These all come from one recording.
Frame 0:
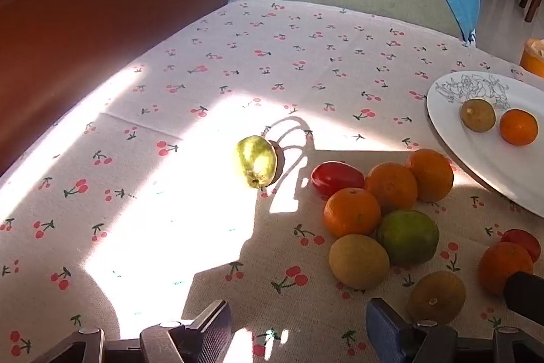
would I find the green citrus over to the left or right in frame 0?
Right
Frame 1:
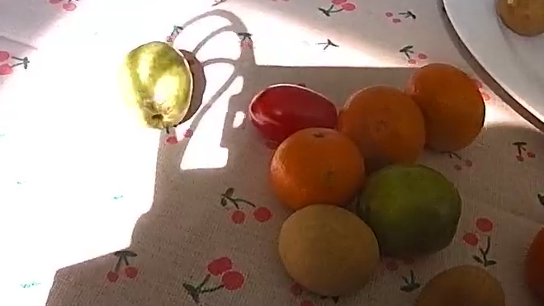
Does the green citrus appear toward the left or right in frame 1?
Right
